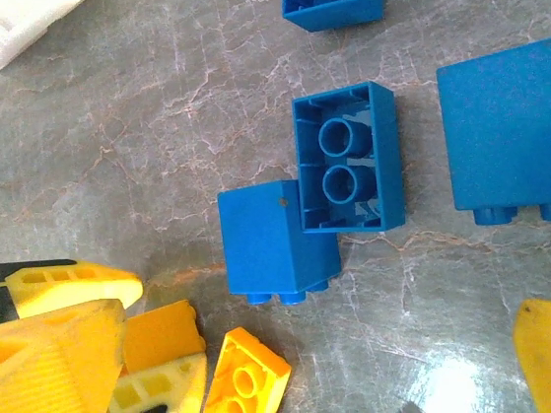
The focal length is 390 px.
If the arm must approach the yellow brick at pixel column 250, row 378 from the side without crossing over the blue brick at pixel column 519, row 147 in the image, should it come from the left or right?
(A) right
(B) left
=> (B)
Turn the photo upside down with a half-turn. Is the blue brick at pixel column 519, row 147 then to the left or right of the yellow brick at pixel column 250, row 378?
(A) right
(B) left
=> (B)
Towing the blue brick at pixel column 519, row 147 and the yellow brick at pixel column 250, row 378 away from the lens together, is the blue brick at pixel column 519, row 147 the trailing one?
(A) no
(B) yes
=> (B)
